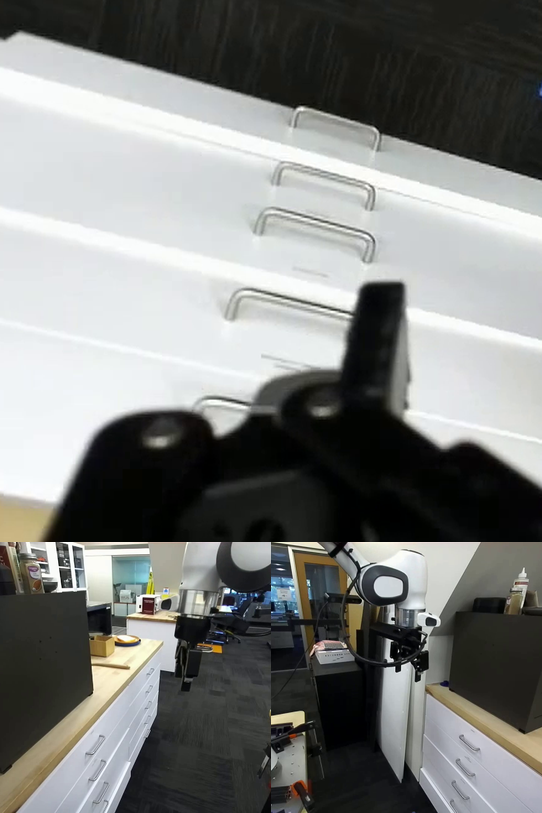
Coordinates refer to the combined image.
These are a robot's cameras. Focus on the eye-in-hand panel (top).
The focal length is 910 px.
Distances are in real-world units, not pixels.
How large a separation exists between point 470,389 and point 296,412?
61.3 cm

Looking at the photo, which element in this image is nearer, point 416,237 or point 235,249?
point 235,249

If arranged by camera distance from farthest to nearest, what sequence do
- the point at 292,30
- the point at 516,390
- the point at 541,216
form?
1. the point at 292,30
2. the point at 541,216
3. the point at 516,390

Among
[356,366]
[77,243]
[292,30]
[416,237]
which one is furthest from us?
[292,30]

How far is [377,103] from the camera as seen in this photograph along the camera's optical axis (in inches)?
50.08

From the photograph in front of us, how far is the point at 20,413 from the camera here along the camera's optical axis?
1.938 ft

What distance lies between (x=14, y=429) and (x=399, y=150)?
0.67 m

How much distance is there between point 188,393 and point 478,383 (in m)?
0.23

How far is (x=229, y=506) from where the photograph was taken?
11.5 cm

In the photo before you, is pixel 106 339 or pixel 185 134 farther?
pixel 185 134

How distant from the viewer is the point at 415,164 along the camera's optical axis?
109.3 cm

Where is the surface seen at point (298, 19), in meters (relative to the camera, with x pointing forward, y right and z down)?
(1.235, 0.037, -0.340)

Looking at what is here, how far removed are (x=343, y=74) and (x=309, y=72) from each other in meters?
0.05

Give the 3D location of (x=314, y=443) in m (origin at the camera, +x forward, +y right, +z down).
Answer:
(0.110, 0.005, 0.020)

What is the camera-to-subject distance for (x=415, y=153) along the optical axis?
1.13 m

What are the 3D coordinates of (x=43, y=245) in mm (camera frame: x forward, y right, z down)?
(770, -171, -21)

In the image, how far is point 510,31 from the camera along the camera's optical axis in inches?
47.21

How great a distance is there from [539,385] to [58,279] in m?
0.38

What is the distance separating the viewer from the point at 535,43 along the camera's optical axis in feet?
3.94

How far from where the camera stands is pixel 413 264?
0.88 m

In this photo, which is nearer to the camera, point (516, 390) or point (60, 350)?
point (60, 350)

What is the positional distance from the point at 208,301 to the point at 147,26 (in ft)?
2.12

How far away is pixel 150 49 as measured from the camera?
1287 millimetres
